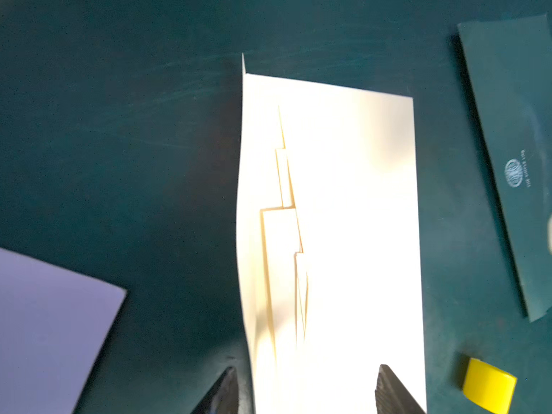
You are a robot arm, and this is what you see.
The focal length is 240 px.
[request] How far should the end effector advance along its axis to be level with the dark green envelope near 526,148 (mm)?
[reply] 140 mm.
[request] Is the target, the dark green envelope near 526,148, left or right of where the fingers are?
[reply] Right.
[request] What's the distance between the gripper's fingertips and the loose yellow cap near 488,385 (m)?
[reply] 0.151 m.
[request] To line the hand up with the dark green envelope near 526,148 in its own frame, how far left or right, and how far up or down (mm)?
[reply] Right: 177 mm and up: 55 mm.
